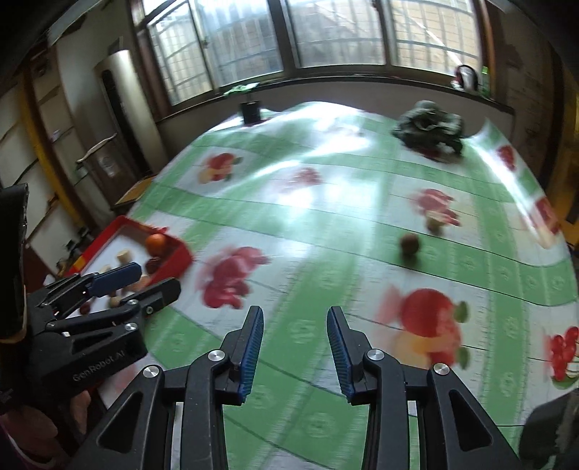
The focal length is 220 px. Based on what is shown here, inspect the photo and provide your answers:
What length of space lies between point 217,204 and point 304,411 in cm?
32.8

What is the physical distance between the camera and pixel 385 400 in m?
0.053

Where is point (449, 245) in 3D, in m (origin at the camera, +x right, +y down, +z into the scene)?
(0.182, -0.013, 0.212)

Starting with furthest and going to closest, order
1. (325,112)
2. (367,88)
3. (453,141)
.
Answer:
(367,88)
(325,112)
(453,141)

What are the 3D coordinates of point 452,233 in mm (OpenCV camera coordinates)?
(198, -30, 223)

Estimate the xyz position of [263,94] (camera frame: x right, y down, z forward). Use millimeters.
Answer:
(-182, -1051, 1152)

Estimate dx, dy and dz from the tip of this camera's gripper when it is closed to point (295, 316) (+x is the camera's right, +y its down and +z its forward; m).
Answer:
(0.003, 0.017, 0.066)

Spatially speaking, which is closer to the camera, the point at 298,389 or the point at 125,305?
the point at 125,305

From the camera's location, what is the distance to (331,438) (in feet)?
0.392

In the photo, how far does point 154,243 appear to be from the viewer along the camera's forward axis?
0.261m

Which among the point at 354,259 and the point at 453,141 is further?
the point at 453,141

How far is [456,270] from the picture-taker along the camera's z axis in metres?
0.189

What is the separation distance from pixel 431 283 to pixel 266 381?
177 millimetres

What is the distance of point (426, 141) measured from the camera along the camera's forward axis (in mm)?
366

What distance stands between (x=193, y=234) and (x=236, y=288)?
13.9 cm

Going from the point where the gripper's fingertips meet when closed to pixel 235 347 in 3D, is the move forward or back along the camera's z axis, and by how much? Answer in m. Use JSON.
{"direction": "back", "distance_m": 0.046}

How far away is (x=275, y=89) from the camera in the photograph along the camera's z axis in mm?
1106

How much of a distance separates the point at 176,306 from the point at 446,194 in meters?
0.400

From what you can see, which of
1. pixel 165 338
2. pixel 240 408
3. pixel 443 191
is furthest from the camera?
pixel 443 191

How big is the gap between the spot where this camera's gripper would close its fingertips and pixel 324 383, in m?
0.069

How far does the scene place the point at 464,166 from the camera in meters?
0.324

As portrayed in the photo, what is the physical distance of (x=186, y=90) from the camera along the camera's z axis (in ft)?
4.834

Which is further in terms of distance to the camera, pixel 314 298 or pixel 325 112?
pixel 325 112

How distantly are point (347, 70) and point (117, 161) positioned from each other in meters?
1.806

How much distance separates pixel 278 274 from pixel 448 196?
0.913 ft

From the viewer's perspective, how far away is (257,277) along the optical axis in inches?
9.18

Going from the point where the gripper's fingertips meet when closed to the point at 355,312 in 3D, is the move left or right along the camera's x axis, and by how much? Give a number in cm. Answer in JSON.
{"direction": "right", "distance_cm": 5.5}
